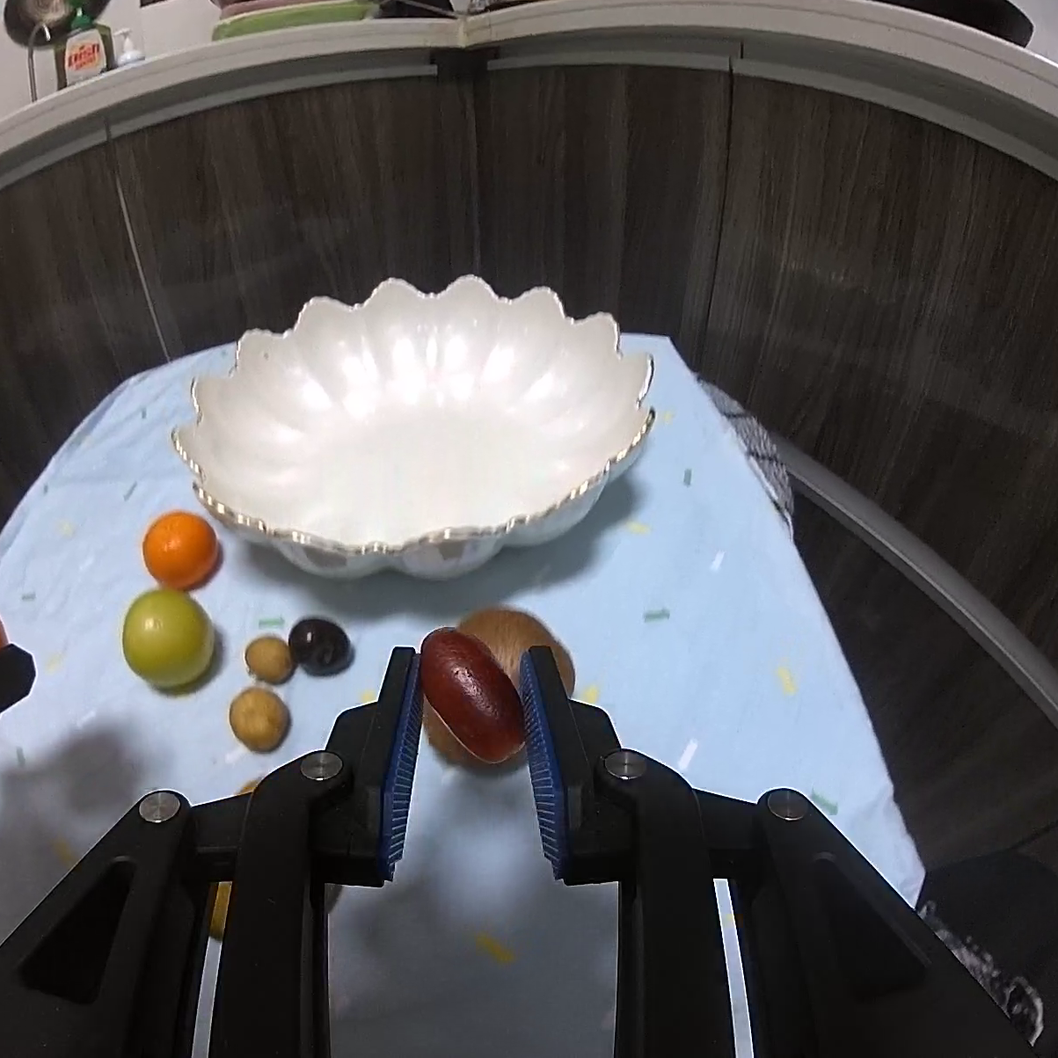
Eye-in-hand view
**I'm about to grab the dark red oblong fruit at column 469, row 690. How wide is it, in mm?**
16 mm

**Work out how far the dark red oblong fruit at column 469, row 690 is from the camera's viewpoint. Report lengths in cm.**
10 cm

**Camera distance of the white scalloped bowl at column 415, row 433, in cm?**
36 cm

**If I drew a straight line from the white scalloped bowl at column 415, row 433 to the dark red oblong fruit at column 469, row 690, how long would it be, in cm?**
28 cm

